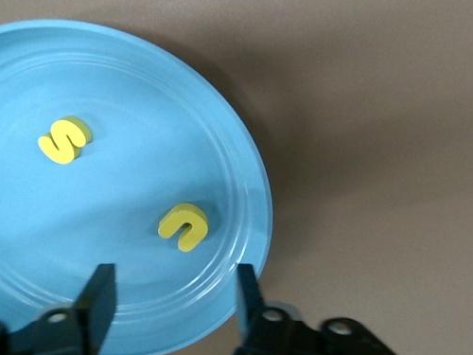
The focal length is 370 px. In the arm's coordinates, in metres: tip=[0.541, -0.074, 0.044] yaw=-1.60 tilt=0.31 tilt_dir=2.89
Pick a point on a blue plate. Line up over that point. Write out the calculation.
Blue plate: pixel (10, 228)
Spot straight below the gripper: (183, 232)
Error right in the picture ≈ -0.101 m
Error up in the picture ≈ -0.003 m
Picture right, in the arm's axes = (cos(yaw), sin(yaw)) = (cos(-1.60), sin(-1.60)) = (-0.029, -1.000)
Picture up, in the arm's axes = (-sin(yaw), cos(yaw)) = (1.000, -0.029)
Move = error right × picture right + error up × picture up = -0.101 × (-0.029, -1.000) + (-0.003) × (1.000, -0.029) = (0.000, 0.101) m
Target = tip + move = (0.541, -0.074) + (0.000, 0.101) = (0.541, 0.027) m
Length of the move = √(0.000² + 0.101²) = 0.101 m
Lined up already (within 0.02 m)? 0.101 ≥ 0.02, so no
